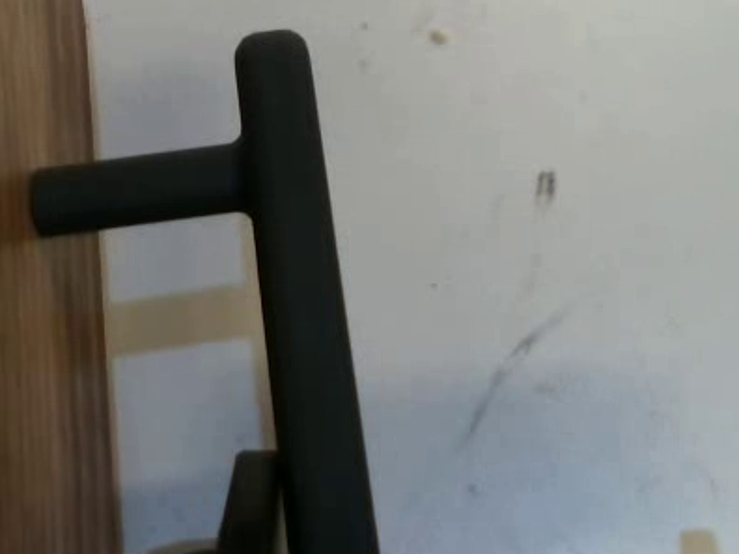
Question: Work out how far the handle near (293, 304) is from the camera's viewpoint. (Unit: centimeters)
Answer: around 18.4 centimetres

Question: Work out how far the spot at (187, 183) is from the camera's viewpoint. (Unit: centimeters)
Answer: around 20.4 centimetres

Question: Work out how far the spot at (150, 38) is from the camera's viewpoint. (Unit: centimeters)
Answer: around 30.3 centimetres

